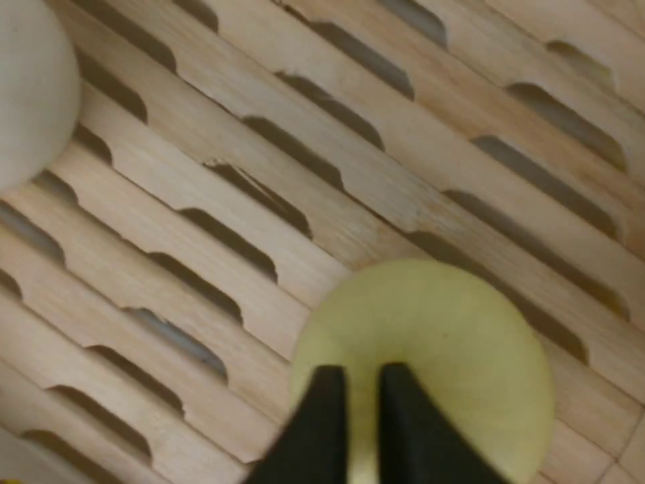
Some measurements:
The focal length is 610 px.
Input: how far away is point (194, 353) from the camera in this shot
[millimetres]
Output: 166
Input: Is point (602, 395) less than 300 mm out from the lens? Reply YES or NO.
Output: YES.
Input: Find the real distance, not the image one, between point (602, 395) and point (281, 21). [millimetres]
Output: 132
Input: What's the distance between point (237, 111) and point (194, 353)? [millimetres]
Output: 67
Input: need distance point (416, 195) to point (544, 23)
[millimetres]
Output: 57
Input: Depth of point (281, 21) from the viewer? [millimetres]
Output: 164
